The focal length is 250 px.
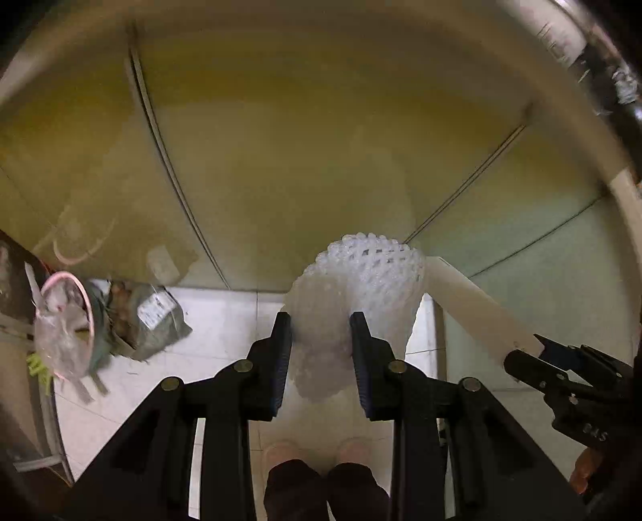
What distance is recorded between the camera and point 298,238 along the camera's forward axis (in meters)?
0.384

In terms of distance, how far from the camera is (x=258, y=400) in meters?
0.062

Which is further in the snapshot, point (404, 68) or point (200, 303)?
point (200, 303)

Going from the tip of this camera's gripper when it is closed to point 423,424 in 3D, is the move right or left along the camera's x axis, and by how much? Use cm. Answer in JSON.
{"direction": "right", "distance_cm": 2.6}

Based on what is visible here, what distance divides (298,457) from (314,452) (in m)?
0.062

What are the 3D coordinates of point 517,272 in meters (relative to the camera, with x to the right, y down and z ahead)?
(0.467, 0.033, 0.452)

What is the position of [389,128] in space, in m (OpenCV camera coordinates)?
(0.058, -0.112, 0.187)

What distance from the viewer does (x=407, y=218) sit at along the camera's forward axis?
335 mm

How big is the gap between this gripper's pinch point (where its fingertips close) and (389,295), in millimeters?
42

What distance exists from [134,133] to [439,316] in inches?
37.16

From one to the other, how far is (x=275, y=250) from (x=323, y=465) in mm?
654

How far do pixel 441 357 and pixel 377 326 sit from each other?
2.669ft

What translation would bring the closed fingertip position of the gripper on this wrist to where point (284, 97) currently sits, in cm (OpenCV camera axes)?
(-2.7, -15.6, 2.4)

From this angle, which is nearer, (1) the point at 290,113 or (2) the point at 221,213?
(1) the point at 290,113

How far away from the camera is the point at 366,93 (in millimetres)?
153

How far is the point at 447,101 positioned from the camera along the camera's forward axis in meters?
0.151

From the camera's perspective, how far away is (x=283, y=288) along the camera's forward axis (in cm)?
68.1

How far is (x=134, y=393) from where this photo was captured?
51.3 centimetres

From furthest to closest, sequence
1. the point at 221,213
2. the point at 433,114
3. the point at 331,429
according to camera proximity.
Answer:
the point at 331,429, the point at 221,213, the point at 433,114

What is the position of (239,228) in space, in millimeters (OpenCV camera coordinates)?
(-120, -44, 347)

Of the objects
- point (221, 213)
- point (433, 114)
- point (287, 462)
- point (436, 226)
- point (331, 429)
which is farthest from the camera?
point (331, 429)

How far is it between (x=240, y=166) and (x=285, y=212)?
0.324 ft

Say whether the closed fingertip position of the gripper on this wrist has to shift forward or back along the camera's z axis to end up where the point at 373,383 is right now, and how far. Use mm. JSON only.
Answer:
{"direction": "back", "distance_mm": 59}

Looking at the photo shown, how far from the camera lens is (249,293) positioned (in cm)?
71.4

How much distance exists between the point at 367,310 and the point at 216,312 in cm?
64.9

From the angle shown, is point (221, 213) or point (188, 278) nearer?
point (221, 213)

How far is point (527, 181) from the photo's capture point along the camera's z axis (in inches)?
9.03
